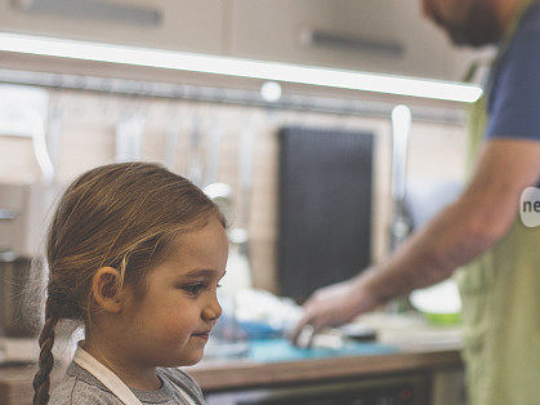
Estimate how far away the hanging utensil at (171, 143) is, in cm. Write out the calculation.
Endpoints: (174, 115), (168, 168)
Actual span ≈ 11.8 cm
Span in the image = √((174 - 168)² + (168 - 115)²) = 53 px
Focal length ≈ 1060 px
Depth = focal length × actual span / span in the image = 1060 × 11.8 / 53 = 236.0 cm
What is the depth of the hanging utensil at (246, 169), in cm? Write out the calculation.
Endpoints: (247, 119), (243, 229)
Actual span ≈ 25.5 cm
Span in the image = √((247 - 243)² + (229 - 119)²) = 110 px
Depth = focal length × actual span / span in the image = 1060 × 25.5 / 110 = 245.7 cm
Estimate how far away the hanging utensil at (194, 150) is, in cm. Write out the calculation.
Endpoints: (199, 114), (194, 183)
Actual span ≈ 15.5 cm
Span in the image = √((199 - 194)² + (183 - 114)²) = 69 px
Depth = focal length × actual span / span in the image = 1060 × 15.5 / 69 = 238.1 cm
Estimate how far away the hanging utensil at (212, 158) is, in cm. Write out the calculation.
Endpoints: (215, 124), (211, 184)
Actual span ≈ 13.6 cm
Span in the image = √((215 - 211)² + (184 - 124)²) = 60 px
Depth = focal length × actual span / span in the image = 1060 × 13.6 / 60 = 240.3 cm
